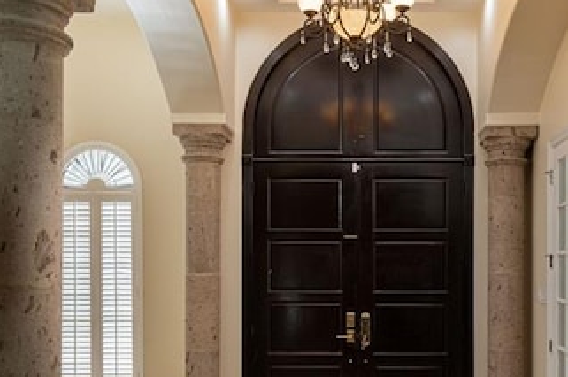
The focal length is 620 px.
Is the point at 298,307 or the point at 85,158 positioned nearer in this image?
the point at 298,307

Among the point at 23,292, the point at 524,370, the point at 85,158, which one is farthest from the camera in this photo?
the point at 85,158

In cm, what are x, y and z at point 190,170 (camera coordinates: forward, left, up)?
(573, 82, 14)

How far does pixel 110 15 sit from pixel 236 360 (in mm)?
3938

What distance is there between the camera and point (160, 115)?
7.06 metres

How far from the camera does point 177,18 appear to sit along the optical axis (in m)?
4.83

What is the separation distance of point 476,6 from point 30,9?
14.5 ft

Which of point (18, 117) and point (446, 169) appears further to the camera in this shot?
point (446, 169)

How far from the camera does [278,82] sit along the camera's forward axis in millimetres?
6051

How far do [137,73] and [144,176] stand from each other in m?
1.11

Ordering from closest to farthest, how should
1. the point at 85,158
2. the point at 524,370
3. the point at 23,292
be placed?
the point at 23,292, the point at 524,370, the point at 85,158

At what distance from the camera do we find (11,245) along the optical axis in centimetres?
233

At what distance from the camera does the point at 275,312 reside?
5.75m

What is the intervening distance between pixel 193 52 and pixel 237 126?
3.45 ft

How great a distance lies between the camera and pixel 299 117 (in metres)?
5.96

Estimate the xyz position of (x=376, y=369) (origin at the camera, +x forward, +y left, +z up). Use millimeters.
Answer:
(5596, -860, -1691)

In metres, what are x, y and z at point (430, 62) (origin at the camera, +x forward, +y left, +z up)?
(5.94, -1.41, 1.18)

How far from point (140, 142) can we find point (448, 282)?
143 inches

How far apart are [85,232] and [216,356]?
234 cm

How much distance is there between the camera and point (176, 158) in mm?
6971

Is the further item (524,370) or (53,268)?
(524,370)

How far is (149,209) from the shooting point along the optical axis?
693 cm

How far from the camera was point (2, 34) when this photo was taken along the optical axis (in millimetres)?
2427
